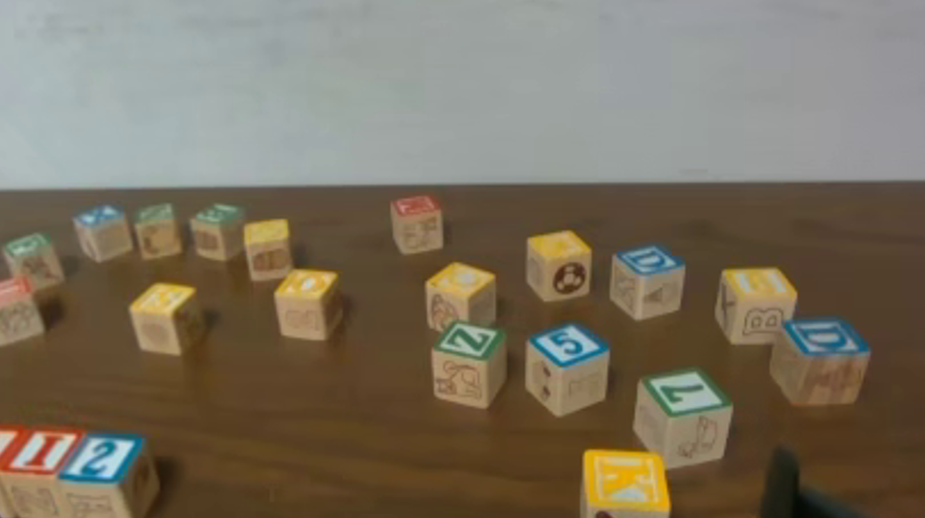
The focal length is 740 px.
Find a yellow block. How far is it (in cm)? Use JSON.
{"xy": [624, 482], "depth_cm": 28.6}
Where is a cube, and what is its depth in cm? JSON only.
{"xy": [565, 350], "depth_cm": 36.2}
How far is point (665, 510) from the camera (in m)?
0.274
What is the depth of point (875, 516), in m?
0.300
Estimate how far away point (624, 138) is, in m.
0.581
